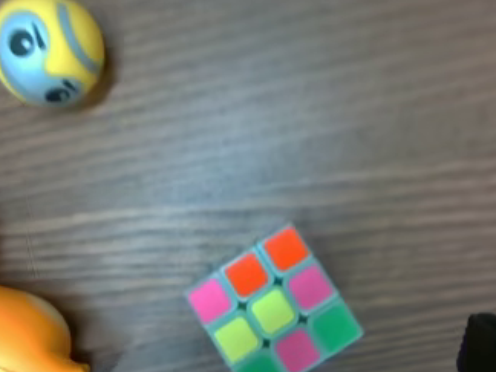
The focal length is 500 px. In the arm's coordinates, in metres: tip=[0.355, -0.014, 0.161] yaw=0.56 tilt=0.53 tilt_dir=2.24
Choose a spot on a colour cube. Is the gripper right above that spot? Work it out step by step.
Colour cube: pixel (268, 305)
Where the gripper would land: (237, 269)
Error right in the image ≈ 0.013 m
Error up in the image ≈ -0.014 m
Image right, in the arm's axes = (cos(yaw), sin(yaw)) = (cos(0.56), sin(0.56)) = (0.847, 0.531)
Image up, in the arm's axes = (-sin(yaw), cos(yaw)) = (-0.531, 0.847)
Move = error right × image right + error up × image up = 0.013 × (0.847, 0.531) + (-0.014) × (-0.531, 0.847) = (0.018, -0.005) m
Target = tip + move = (0.355, -0.014) + (0.018, -0.005) = (0.373, -0.019) m
Distance to move = √(0.018² + (-0.005)²) = 0.019 m
Lined up (within 0.02 m)? 0.019 < 0.02, so yes
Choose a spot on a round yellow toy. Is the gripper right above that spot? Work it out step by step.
Round yellow toy: pixel (43, 40)
Where the gripper would land: (237, 269)
Error right in the image ≈ -0.091 m
Error up in the image ≈ 0.104 m
Image right, in the arm's axes = (cos(yaw), sin(yaw)) = (cos(0.56), sin(0.56)) = (0.847, 0.531)
Image up, in the arm's axes = (-sin(yaw), cos(yaw)) = (-0.531, 0.847)
Move = error right × image right + error up × image up = -0.091 × (0.847, 0.531) + 0.104 × (-0.531, 0.847) = (-0.132, 0.040) m
Target = tip + move = (0.355, -0.014) + (-0.132, 0.040) = (0.223, 0.026) m
Distance to move = √((-0.132)² + 0.040²) = 0.138 m
Lined up (within 0.02 m)? 0.138 ≥ 0.02, so no
